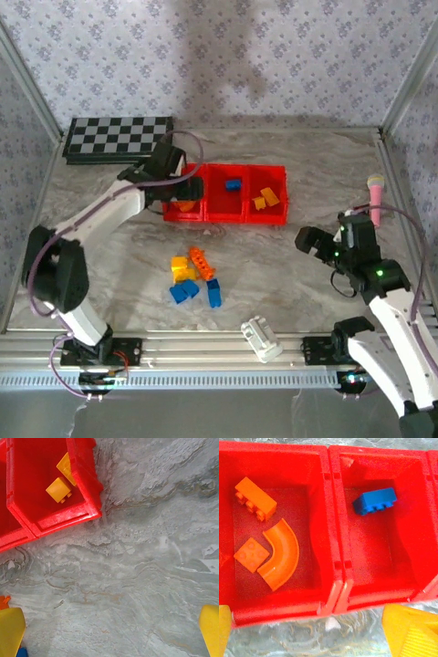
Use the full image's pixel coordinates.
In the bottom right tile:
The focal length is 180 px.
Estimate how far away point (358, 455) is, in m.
0.190
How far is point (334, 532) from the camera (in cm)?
17.1
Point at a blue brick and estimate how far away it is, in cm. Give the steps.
Position in the image: (374, 501)
Opposite edges: (372, 490), (377, 511)
Size in pixels = √((377 - 372)² + (511 - 490)²) = 22 px
Actual size ≈ 2.9 cm
Distance from the camera = focal length · actual size / size in pixels = 180 · 2.9 / 22 = 23.7 cm
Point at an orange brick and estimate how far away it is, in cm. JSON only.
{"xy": [255, 498], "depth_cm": 20.3}
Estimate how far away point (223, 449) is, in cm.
16.4
